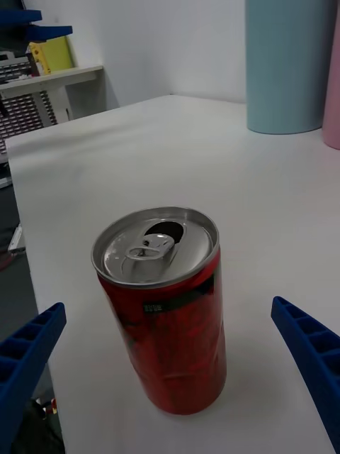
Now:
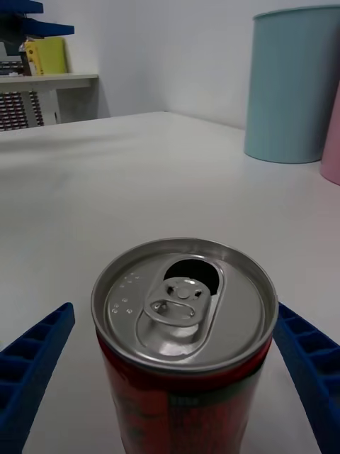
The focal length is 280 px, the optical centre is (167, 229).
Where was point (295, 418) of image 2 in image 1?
[274, 348]
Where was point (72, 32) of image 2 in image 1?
[71, 31]
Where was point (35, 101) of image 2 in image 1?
[46, 100]
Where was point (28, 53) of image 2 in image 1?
[34, 54]
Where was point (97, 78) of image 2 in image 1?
[102, 69]
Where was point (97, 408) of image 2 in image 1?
[116, 351]
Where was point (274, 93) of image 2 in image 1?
[269, 65]
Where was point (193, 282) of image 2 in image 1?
[162, 236]
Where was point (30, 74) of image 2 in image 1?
[38, 74]
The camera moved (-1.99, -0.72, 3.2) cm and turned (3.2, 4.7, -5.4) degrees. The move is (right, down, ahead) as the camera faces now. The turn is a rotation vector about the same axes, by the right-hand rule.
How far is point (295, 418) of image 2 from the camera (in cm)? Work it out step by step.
Same point in image 1: (274, 348)
Lens distortion: too large to triangulate
Estimated depth: about 13.9 cm
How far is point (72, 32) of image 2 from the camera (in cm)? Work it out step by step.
Same point in image 1: (71, 31)
Lens distortion: too large to triangulate
Estimated depth: about 50.4 cm
